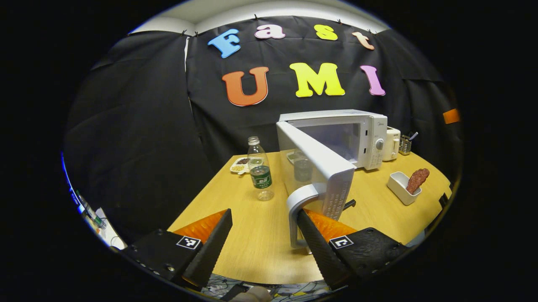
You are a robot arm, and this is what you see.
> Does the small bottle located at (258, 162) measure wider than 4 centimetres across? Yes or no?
yes
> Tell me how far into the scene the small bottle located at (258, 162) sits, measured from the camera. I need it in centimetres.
34.6 centimetres from the camera.
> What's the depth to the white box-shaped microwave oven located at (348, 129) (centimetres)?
About 46.5 centimetres.
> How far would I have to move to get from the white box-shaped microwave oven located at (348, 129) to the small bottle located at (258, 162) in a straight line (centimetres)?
Best guess: 39.3 centimetres.
